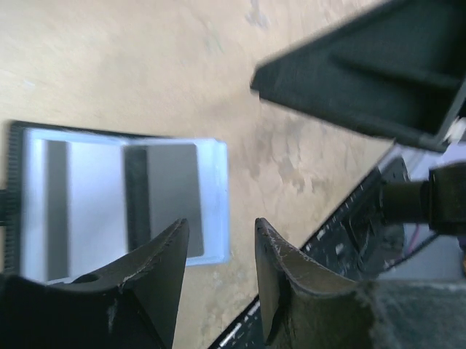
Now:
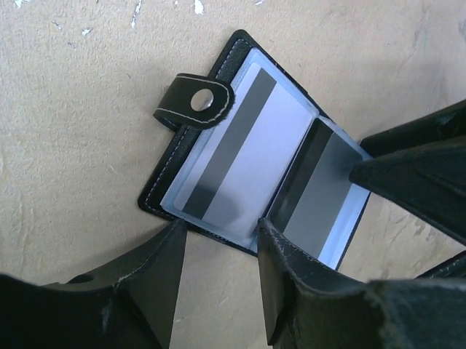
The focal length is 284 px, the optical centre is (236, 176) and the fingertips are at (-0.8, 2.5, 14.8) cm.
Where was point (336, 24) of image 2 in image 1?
[116, 68]
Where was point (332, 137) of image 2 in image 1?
[149, 150]
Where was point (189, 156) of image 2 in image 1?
[22, 238]
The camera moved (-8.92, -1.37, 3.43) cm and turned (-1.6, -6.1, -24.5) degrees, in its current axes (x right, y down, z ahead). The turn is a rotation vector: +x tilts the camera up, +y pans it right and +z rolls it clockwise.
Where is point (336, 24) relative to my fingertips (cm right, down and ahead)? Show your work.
Same point in image 1: (116, 68)
Lens distortion: small
Corrected for the turn = (116, 68) rotated by (1.6, 6.1, 24.5) degrees = (203, 29)
Parallax in x = 203 - 336 = -133 px
Pixels from centre = 203 - 236 = -33 px
Depth = (focal length · move right - pixels from centre · move ahead) / parallax = (284 · (-8.92) - (-33) · 3.43) / (-133) = (-2533.28 - (-113.19)) / (-133) = -2420.09 / (-133) = 18.2 cm
Right of the camera ≈ 6.4 cm
Down from the camera ≈ -9.9 cm
From the fingertips = (right, down, depth) - fingertips = (6.4, -9.9, 18.2) - (-0.8, 2.5, 14.8) = (7.2, -12.4, 3.4) cm
Between the fingers? no
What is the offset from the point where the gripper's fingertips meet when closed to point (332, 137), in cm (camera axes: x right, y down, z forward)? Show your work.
Same point in image 1: (149, 150)
Lens distortion: small
Corrected for the turn = (149, 150) rotated by (1.6, 6.1, 24.5) degrees = (200, 116)
Parallax in x = 200 - 332 = -132 px
Pixels from centre = 200 - 236 = -36 px
Depth = (focal length · move right - pixels from centre · move ahead) / parallax = (284 · (-8.92) - (-36) · 3.43) / (-132) = (-2533.28 - (-123.48)) / (-132) = -2409.8 / (-132) = 18.3 cm
Right of the camera = (x - centre x) · depth / focal length = (332 - 236) · 18.3 / 284 = 6.2 cm
Down from the camera = (y - centre y) · depth / focal length = (137 - 176) · 18.3 / 284 = -2.5 cm
From the fingertips = (right, down, depth) - fingertips = (6.2, -2.5, 18.3) - (-0.8, 2.5, 14.8) = (7.0, -5.0, 3.5) cm
Between the fingers? no
